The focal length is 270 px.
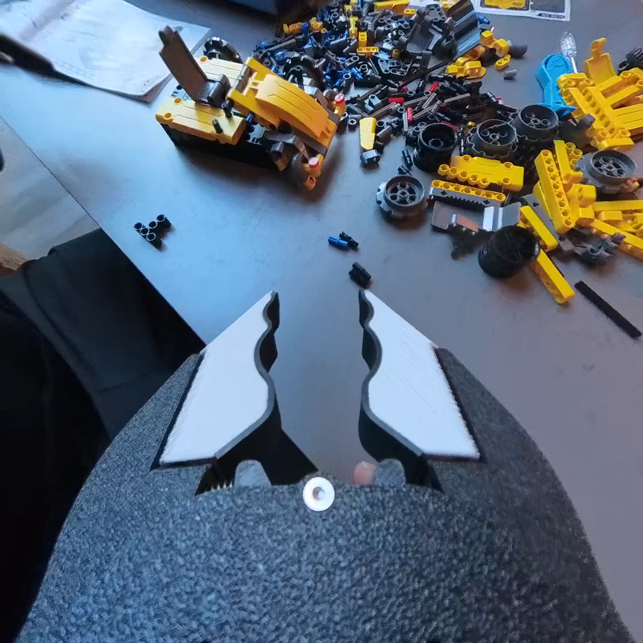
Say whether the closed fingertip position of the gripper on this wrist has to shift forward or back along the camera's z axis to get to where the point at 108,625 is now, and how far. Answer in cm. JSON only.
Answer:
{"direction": "back", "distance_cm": 11.5}

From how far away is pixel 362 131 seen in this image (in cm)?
23.6

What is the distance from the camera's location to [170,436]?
6.6 centimetres

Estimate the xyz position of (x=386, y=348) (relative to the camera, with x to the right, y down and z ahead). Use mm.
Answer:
(23, 10, 95)

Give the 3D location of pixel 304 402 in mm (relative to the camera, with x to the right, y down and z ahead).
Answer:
(-11, 51, 171)

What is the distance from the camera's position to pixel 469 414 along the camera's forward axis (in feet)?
0.237

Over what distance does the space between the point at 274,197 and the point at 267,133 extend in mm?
44

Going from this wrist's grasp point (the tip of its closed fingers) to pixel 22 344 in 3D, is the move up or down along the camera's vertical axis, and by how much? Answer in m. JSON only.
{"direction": "down", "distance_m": 0.034}

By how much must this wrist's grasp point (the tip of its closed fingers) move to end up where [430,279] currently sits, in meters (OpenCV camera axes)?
(0.079, -0.016, 0.042)

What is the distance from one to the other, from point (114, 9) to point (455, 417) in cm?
52.9

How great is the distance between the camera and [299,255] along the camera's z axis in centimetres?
20.6

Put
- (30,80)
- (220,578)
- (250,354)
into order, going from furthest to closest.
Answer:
(30,80)
(250,354)
(220,578)

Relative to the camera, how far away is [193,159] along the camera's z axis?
0.242m

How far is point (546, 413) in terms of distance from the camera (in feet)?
0.534

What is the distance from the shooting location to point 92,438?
241 mm

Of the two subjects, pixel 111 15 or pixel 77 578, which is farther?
pixel 111 15

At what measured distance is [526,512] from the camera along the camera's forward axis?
2.08 inches

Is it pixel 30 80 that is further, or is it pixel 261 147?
pixel 30 80

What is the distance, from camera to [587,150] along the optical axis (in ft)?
0.734

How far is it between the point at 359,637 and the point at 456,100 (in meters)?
0.336

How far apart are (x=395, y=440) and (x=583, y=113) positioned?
0.311 meters

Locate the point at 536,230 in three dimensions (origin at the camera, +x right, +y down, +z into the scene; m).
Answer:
(0.156, -0.066, 0.196)

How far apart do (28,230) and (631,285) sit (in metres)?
1.669

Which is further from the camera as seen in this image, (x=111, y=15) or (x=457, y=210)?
(x=111, y=15)

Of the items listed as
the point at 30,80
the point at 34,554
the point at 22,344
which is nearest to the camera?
the point at 34,554

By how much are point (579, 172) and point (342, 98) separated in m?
0.183

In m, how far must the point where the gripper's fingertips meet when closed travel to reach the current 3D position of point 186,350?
0.219
